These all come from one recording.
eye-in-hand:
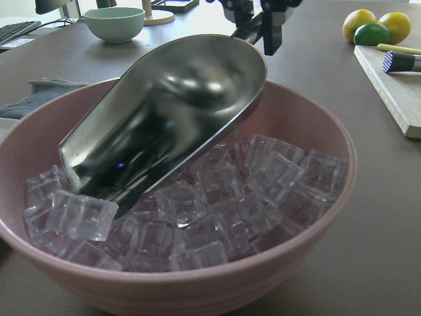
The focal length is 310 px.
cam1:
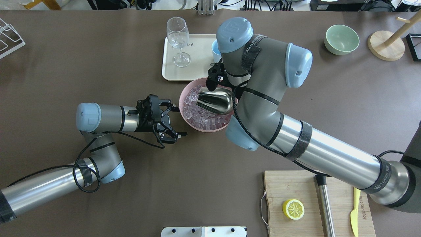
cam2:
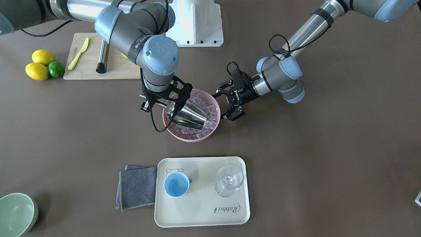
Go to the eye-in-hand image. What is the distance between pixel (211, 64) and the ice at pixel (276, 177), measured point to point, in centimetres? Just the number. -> 9.6
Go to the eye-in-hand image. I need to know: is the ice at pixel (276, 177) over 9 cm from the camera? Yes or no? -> Yes
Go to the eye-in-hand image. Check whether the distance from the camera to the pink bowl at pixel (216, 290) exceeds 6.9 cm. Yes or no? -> Yes
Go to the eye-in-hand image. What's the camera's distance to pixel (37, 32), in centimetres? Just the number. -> 97.7
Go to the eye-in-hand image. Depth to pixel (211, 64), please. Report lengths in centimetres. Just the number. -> 21.9
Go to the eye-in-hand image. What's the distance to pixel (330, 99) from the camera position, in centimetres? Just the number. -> 43.9
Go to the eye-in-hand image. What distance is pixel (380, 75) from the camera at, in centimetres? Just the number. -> 47.2
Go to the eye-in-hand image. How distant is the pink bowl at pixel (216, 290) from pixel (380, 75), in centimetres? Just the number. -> 47.8
